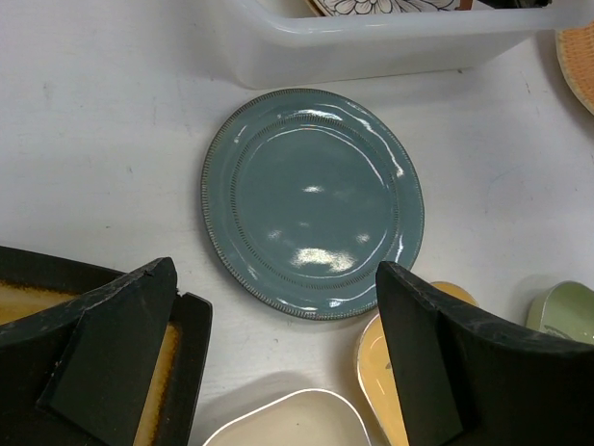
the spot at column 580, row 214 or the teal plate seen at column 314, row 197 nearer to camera The teal plate seen at column 314, row 197
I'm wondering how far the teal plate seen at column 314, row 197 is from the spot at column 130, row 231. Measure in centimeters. 16.5 cm
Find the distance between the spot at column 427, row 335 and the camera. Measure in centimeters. 9.5 cm
